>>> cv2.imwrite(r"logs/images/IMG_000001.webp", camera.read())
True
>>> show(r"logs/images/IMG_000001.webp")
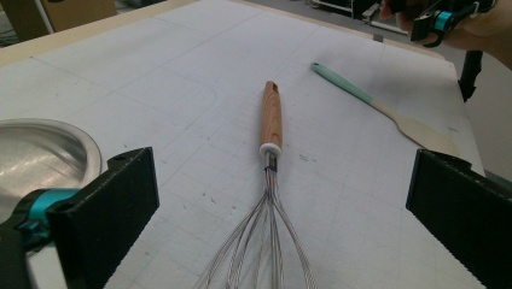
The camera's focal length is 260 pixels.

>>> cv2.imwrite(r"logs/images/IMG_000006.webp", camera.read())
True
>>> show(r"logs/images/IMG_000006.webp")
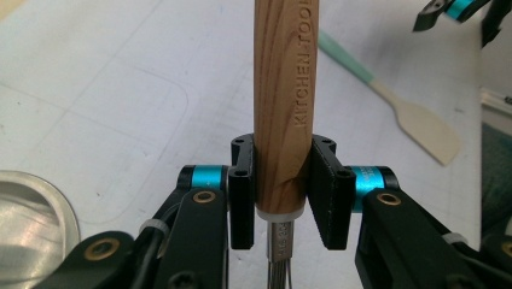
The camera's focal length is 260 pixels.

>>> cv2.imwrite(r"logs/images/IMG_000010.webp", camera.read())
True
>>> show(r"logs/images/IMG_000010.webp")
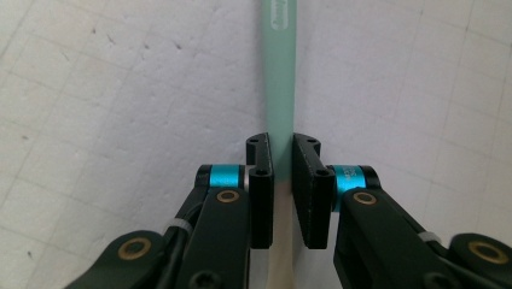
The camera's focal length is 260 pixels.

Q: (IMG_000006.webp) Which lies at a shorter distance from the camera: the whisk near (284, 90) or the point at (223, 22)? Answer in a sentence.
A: It's the whisk near (284, 90).
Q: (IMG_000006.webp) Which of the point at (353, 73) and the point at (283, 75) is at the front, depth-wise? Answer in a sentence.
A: The point at (283, 75) is closer.
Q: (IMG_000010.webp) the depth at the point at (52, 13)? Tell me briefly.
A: 12.0 cm from the camera.
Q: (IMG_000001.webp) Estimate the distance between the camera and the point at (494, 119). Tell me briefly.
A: 158.0 cm.
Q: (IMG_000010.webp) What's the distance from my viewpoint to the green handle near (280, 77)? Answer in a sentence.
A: It's about 10.2 cm away.
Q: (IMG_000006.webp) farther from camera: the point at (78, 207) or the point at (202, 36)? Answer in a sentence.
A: The point at (202, 36) is the farther one.
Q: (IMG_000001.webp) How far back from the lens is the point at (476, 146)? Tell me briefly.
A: 28.5 cm or so.
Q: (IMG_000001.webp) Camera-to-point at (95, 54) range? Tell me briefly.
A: Roughly 33.3 cm from the viewpoint.
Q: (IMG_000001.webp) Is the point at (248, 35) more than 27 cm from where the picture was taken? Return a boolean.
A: true
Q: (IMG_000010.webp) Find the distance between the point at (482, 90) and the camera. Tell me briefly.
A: 12.4 cm from the camera.
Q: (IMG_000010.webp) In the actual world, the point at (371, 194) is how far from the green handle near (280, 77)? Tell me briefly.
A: roughly 5.5 cm
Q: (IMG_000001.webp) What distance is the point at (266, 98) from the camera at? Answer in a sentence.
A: The point at (266, 98) sits about 28.0 cm away.
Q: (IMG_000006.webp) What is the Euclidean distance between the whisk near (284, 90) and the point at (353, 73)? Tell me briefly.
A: 22.9 cm or so.
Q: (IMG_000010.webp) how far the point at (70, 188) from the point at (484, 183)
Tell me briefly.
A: Around 18.0 cm.
